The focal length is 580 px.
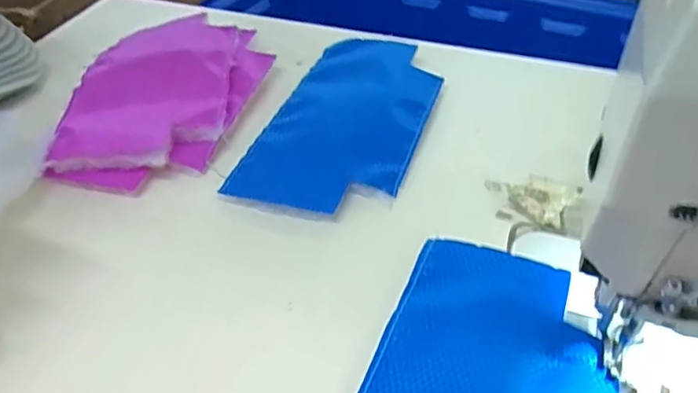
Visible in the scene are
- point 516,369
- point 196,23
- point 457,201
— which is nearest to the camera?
point 516,369

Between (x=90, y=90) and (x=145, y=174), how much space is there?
10.7 cm

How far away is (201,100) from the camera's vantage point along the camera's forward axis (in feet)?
1.554

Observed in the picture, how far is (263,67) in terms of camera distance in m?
0.523

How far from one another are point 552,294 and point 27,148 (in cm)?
35.9

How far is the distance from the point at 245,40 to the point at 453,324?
348 mm

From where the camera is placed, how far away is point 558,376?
30.9 centimetres

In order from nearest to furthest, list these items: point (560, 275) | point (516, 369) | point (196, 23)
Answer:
point (516, 369) < point (560, 275) < point (196, 23)

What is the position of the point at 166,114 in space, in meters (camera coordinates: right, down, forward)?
(-0.143, -0.064, 0.457)

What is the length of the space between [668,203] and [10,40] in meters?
0.539

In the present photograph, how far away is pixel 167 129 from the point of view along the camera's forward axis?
447 millimetres

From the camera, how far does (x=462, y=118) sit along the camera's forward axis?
48.3 centimetres

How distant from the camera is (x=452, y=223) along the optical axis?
0.400 metres

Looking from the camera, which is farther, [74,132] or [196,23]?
[196,23]

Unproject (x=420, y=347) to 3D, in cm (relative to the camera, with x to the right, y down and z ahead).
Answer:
(3.9, 8.3, 31.9)

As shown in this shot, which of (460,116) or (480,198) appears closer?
(480,198)

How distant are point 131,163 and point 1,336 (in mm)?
147

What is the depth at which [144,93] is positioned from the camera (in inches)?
18.68

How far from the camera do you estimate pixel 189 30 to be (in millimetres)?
547

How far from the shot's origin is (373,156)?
1.432 ft

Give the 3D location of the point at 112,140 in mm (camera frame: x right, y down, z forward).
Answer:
(-182, -43, 447)

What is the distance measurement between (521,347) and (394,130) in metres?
0.199

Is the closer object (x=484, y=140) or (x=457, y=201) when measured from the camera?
(x=457, y=201)
